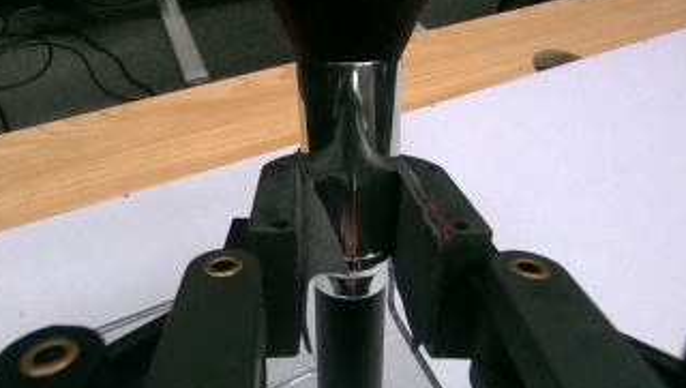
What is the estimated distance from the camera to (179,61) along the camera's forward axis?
4.544 feet

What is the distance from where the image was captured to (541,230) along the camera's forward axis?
0.264 metres

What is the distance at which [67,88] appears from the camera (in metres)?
1.304

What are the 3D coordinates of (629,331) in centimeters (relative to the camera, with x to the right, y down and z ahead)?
(13.4, 6.4, 23.3)

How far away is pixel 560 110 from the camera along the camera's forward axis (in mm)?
327

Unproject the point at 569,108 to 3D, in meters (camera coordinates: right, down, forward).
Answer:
(0.154, -0.059, 0.329)

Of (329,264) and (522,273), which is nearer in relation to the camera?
(522,273)

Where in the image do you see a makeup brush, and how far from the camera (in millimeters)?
(346,121), 79 millimeters

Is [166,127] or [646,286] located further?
[166,127]

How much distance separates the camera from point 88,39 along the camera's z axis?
57.08 inches

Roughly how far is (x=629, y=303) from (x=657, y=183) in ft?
0.303

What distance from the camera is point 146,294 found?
0.214 meters

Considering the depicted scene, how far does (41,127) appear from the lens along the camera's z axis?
11.92 inches

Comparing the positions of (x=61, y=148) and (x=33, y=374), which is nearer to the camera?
(x=33, y=374)

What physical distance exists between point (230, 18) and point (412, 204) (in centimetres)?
166.4

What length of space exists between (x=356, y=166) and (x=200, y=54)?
1.499 m

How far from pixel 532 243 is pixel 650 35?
0.298 meters

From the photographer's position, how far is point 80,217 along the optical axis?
23.8 cm
